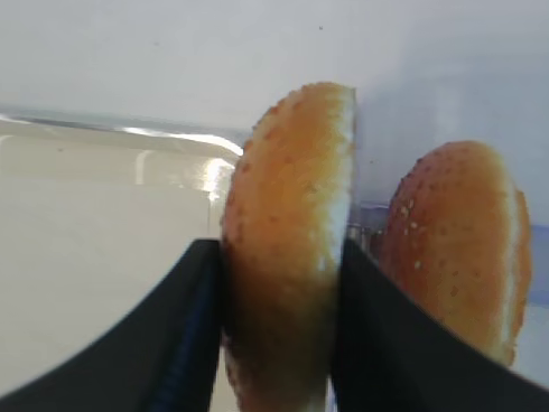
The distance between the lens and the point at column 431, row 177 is 17 cm.
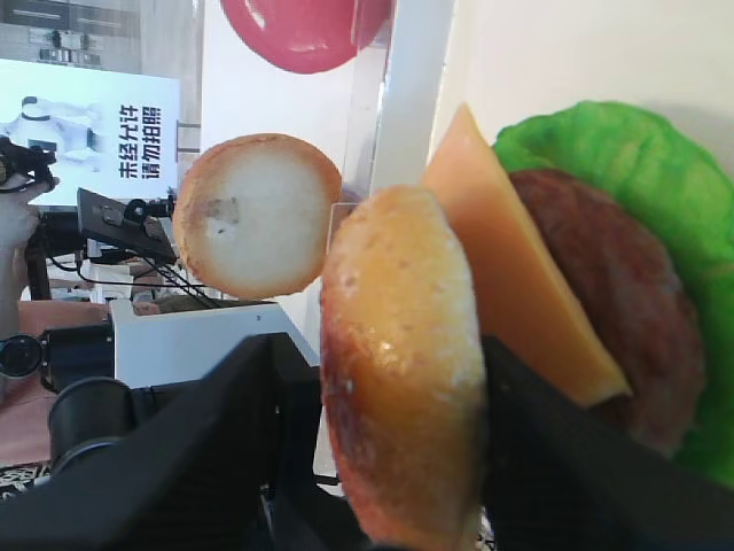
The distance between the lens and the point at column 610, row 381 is 12 cm.
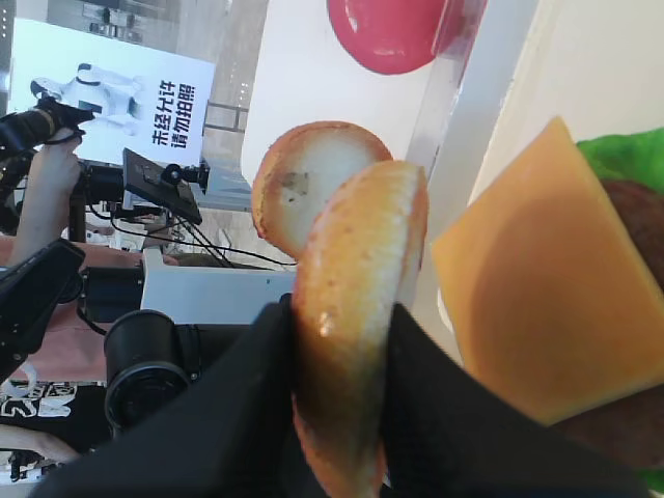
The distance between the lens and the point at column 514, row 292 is 18 cm.
